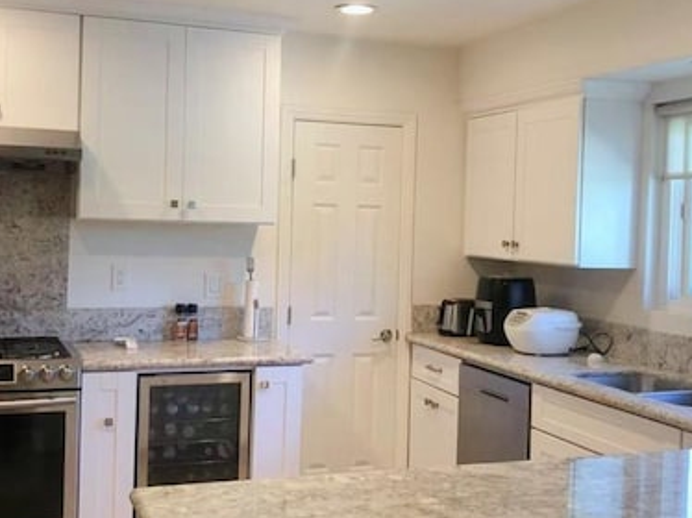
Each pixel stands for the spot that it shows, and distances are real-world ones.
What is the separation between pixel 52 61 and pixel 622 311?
274 centimetres

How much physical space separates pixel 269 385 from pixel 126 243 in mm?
979

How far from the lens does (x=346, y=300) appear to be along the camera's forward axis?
476 cm

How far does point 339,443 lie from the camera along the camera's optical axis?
4.77 meters

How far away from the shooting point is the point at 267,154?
420cm

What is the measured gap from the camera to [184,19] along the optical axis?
4.00 m

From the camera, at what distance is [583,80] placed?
12.7 ft

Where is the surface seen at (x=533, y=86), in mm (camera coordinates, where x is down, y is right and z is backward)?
(-798, 865, -4201)

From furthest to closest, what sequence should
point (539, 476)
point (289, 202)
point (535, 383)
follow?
point (289, 202) → point (535, 383) → point (539, 476)

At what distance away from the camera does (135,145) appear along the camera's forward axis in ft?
13.0

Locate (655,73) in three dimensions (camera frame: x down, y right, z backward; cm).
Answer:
(-75, 125, -368)

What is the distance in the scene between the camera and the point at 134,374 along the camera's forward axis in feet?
12.2

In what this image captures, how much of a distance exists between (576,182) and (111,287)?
7.06 feet

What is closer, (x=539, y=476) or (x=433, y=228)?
(x=539, y=476)

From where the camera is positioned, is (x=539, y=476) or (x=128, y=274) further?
(x=128, y=274)

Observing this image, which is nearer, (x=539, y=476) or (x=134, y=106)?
(x=539, y=476)

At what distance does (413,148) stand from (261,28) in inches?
43.9

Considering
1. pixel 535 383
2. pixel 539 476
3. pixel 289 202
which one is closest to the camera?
pixel 539 476

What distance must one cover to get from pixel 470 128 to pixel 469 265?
0.74 meters

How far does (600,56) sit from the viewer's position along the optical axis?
3.75 m

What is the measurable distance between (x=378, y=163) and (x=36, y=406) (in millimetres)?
2137

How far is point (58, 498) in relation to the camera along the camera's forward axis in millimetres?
3630

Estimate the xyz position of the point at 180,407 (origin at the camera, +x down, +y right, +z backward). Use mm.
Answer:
(625, -696, -3847)
